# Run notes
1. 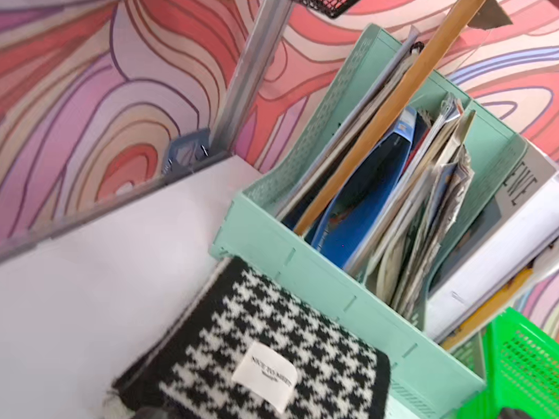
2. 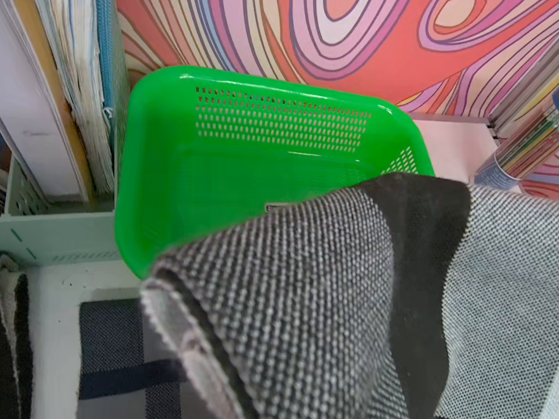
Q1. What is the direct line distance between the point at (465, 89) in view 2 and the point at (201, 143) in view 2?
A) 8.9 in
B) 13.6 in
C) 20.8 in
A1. C

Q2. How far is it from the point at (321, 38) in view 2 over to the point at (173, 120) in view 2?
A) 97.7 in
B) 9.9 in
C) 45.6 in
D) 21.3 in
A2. B

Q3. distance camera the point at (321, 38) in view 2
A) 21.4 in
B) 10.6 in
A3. A

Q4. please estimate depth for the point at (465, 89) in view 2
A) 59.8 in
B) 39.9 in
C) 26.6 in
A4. C

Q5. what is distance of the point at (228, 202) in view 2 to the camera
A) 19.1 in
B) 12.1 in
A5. A

